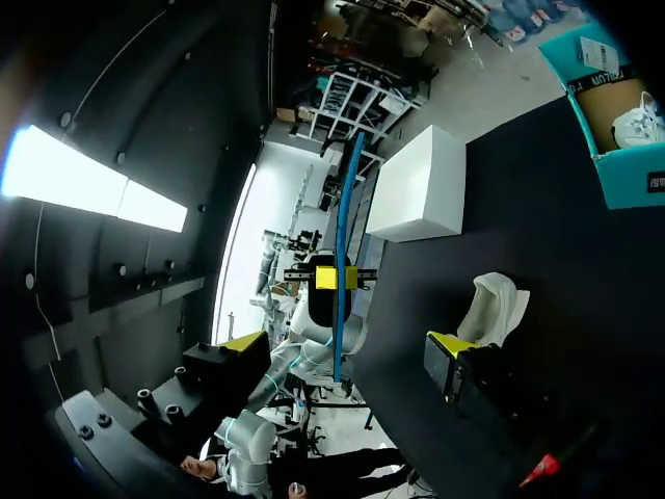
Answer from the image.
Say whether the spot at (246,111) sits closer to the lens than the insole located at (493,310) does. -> no
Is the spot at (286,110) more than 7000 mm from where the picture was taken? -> no
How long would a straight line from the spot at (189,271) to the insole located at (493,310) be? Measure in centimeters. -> My estimate is 528.2 cm.
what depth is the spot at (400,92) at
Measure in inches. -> That's 98.8 in.
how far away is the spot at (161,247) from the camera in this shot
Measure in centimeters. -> Depth: 268.0 cm.
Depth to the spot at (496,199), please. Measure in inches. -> Maybe 17.0 in.
